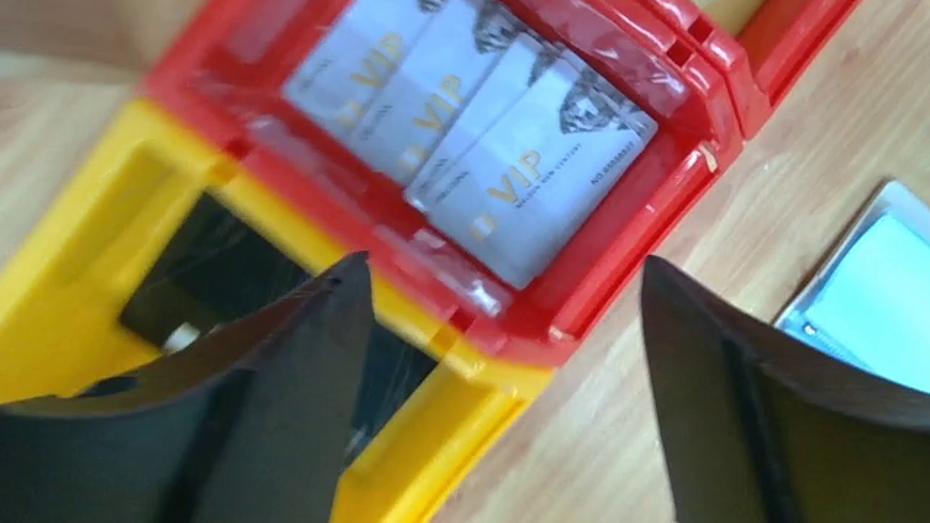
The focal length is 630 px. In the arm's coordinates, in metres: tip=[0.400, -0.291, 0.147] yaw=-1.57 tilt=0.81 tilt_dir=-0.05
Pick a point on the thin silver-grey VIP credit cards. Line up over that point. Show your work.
Thin silver-grey VIP credit cards: pixel (480, 123)
Where the gripper would land: (490, 212)
Gap right in the image ≈ -0.004 m
Gap up in the image ≈ 0.037 m
Image right, in the arm's axes = (cos(yaw), sin(yaw)) = (cos(-1.57), sin(-1.57)) = (0.001, -1.000)
Image up, in the arm's axes = (-sin(yaw), cos(yaw)) = (1.000, 0.001)
Move = gap right × image right + gap up × image up = -0.004 × (0.001, -1.000) + 0.037 × (1.000, 0.001) = (0.037, 0.004) m
Target = tip + move = (0.400, -0.291) + (0.037, 0.004) = (0.437, -0.287) m
Length of the move = √(0.037² + 0.004²) = 0.037 m
Lined up to begin with (within 0.02 m)? 0.037 ≥ 0.02, so no
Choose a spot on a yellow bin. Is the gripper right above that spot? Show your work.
Yellow bin: pixel (57, 276)
Where the gripper would land: (490, 212)
Gap right in the image ≈ -0.144 m
Gap up in the image ≈ -0.016 m
Image right, in the arm's axes = (cos(yaw), sin(yaw)) = (cos(-1.57), sin(-1.57)) = (0.001, -1.000)
Image up, in the arm's axes = (-sin(yaw), cos(yaw)) = (1.000, 0.001)
Move = gap right × image right + gap up × image up = -0.144 × (0.001, -1.000) + (-0.016) × (1.000, 0.001) = (-0.016, 0.144) m
Target = tip + move = (0.400, -0.291) + (-0.016, 0.144) = (0.384, -0.147) m
Length of the move = √((-0.016)² + 0.144²) = 0.145 m
Lined up (within 0.02 m)? 0.145 ≥ 0.02, so no
